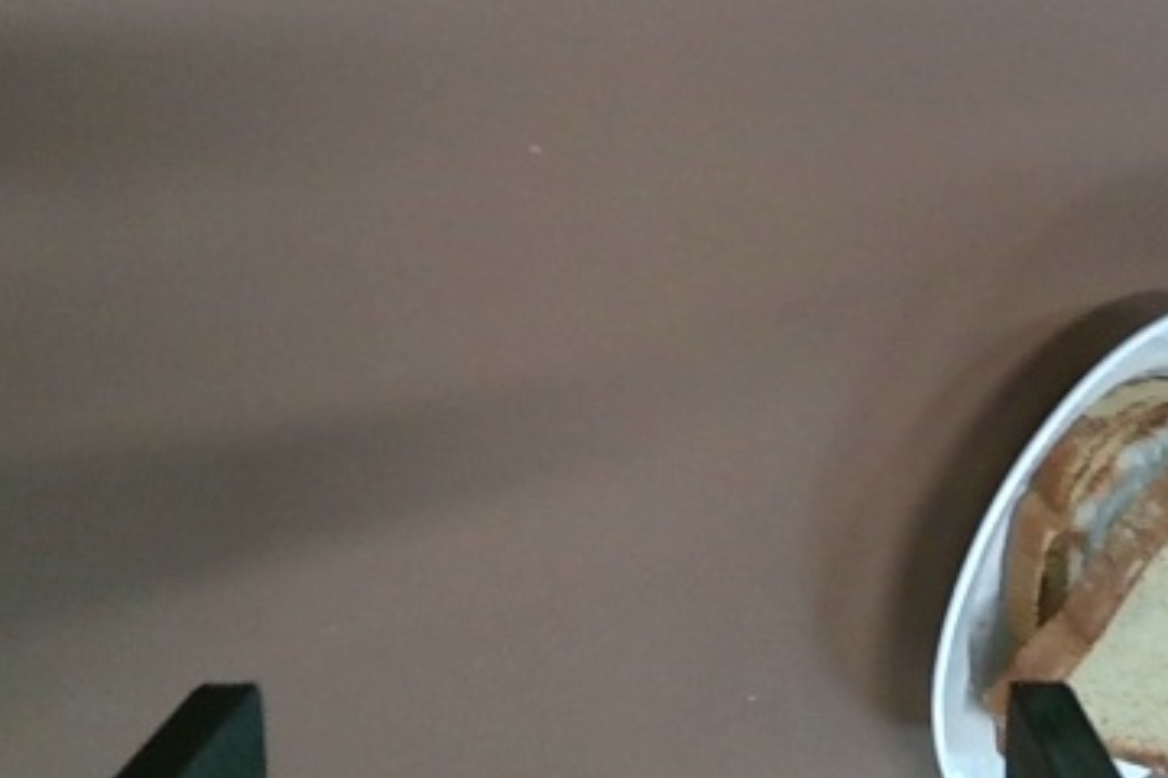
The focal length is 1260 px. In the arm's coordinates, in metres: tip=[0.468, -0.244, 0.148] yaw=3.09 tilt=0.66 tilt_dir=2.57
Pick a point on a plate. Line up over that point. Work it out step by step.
Plate: at (965, 705)
Going straight down, the gripper lands at: (293, 307)
Gap right in the picture ~ 0.204 m
Gap up in the picture ~ -0.210 m
Picture right, in the arm's axes = (cos(yaw), sin(yaw)) = (cos(3.09), sin(3.09)) = (-0.999, 0.052)
Picture up, in the arm's axes = (-sin(yaw), cos(yaw)) = (-0.052, -0.999)
Move = gap right * picture right + gap up * picture up = 0.204 * (-0.999, 0.052) + (-0.210) * (-0.052, -0.999) = (-0.193, 0.220) m
Goal = tip + move = (0.468, -0.244) + (-0.193, 0.220) = (0.275, -0.024) m
Distance to move = sqrt((-0.193)**2 + 0.220**2) = 0.293 m
Lined up already (within 0.02 m)? 0.293 >= 0.02, so no
